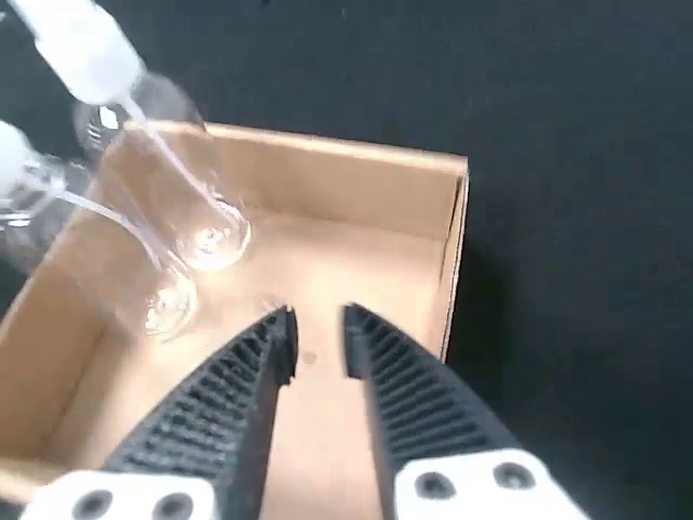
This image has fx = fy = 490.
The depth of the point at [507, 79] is 273 mm.
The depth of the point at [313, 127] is 272 mm.
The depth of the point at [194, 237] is 226 mm.
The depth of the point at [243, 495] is 86 mm.
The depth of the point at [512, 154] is 251 mm.
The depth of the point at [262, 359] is 109 mm.
